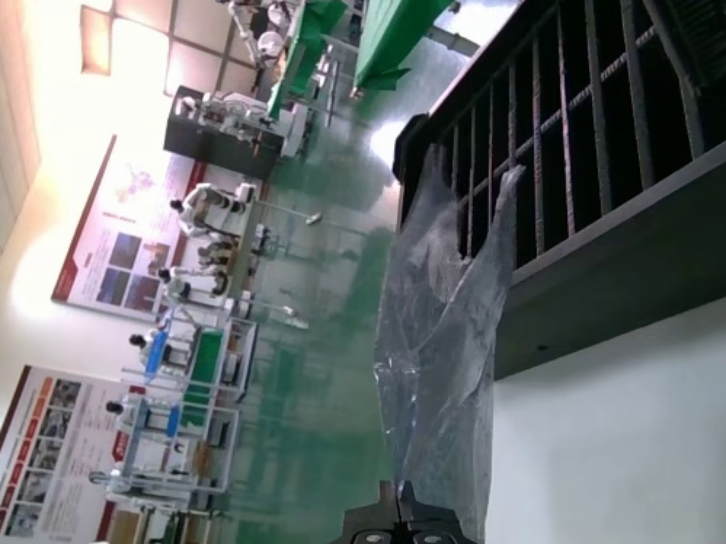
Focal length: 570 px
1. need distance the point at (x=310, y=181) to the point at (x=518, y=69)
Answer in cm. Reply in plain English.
Straight-line distance, the point at (x=310, y=181) to the point at (x=518, y=69): 602 centimetres.
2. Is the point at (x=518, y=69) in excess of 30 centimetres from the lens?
Yes.
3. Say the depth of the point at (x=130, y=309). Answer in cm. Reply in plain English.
The point at (x=130, y=309) appears at a camera distance of 793 centimetres.
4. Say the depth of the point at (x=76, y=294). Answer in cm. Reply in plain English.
From where the picture was taken, the point at (x=76, y=294) is about 772 centimetres away.
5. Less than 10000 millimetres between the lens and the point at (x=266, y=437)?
Yes.
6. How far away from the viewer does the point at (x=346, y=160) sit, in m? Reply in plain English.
The depth of the point at (x=346, y=160) is 5.25 metres.
